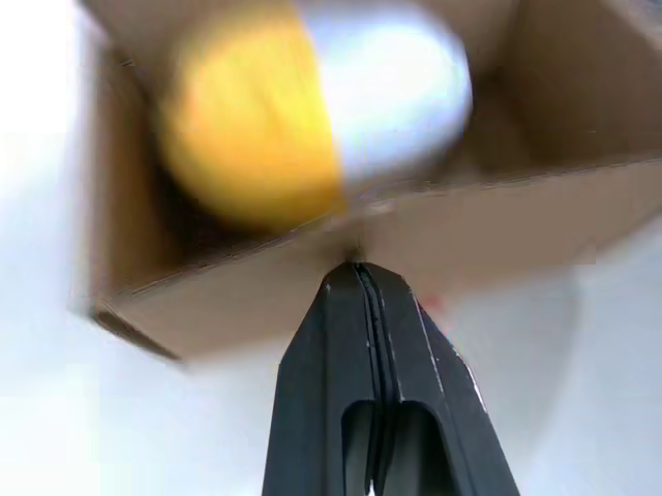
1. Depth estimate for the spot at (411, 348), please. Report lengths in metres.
0.063 metres
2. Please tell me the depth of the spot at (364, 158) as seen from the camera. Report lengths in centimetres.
11.3 centimetres
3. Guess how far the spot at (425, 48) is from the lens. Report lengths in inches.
4.7 inches
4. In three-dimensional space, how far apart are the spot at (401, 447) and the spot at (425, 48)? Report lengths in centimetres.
10.8 centimetres
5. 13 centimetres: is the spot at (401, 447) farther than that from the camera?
no
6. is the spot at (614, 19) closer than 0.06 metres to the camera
no
